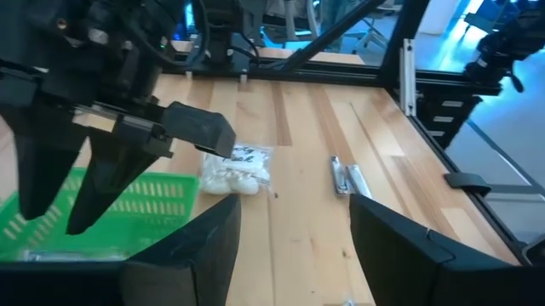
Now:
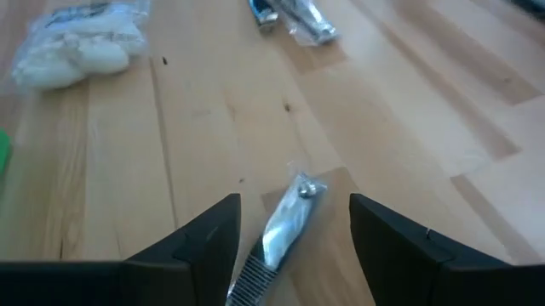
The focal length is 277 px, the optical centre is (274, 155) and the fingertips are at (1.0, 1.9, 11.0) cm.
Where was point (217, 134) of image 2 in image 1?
[302, 257]
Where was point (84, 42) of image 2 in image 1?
[240, 176]
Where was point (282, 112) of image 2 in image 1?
[341, 256]
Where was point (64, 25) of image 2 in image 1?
[233, 164]
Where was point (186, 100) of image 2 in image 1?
[286, 228]
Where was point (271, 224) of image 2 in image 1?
out of view
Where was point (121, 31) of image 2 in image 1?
[259, 173]
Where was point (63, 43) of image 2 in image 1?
[230, 174]
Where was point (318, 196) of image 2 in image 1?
out of view
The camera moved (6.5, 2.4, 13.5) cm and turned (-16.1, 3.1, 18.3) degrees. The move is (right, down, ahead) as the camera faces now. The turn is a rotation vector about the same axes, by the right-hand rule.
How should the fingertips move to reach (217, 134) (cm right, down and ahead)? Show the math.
In image 1: (302, 257)
Lens distortion: small
Corrected for the turn = (302, 257) rotated by (16.1, -3.1, -18.3) degrees = (303, 165)
Parallax in x = 303 − 217 = 86 px
Pixels from centre = 303 − 274 = 29 px
Depth = (focal length × move right − pixels from centre × move ahead) / parallax = (277 × 6.5 − 29 × 13.5) / 86 = (1800.5 − 391.5) / 86 = 1409 / 86 = 16.4 cm
Right of the camera = (x − centre x) × depth / focal length = (217 − 274) × 16.4 / 277 = -3.4 cm
Down from the camera = (y − centre y) × depth / focal length = (134 − 155) × 16.4 / 277 = -1.2 cm
From the fingertips = (right, down, depth) − fingertips = (-3.4, -1.2, 16.4) − (1.0, 1.9, 11.0) = (-4.4, -3.1, 5.4) cm
Would the fingertips close on that exact spot? no
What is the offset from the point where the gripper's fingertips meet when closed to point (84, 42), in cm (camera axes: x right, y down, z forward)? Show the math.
In image 1: (240, 176)
Lens distortion: small
Corrected for the turn = (240, 176) rotated by (16.1, -3.1, -18.3) degrees = (220, 111)
Parallax in x = 220 − 84 = 136 px
Pixels from centre = 220 − 274 = -54 px
Depth = (focal length × move right − pixels from centre × move ahead) / parallax = (277 × 6.5 − (-54) × 13.5) / 136 = (1800.5 − (-729)) / 136 = 2529.5 / 136 = 18.6 cm
Right of the camera ≈ -12.9 cm
Down from the camera ≈ -7.7 cm
From the fingertips = (right, down, depth) − fingertips = (-12.9, -7.7, 18.6) − (1.0, 1.9, 11.0) = (-13.9, -9.6, 7.6) cm
Would the fingertips close on that exact spot? no
